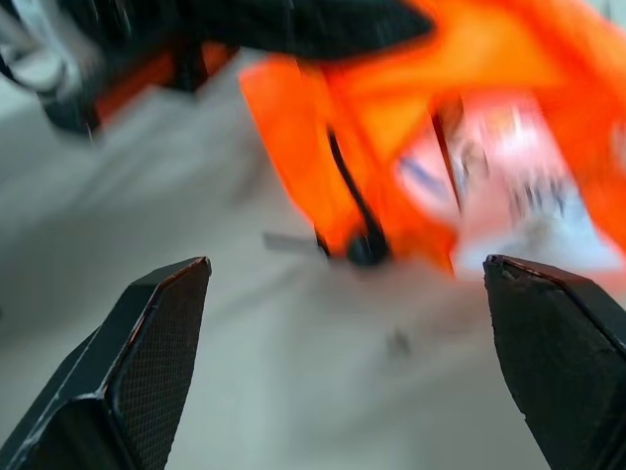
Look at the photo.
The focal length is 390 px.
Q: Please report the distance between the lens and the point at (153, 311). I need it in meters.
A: 0.068
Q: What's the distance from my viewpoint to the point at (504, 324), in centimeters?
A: 8.8
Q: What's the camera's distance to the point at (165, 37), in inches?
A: 5.0
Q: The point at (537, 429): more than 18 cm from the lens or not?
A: no
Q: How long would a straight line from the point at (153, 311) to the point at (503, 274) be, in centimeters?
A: 7.6
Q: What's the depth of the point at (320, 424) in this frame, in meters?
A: 0.129
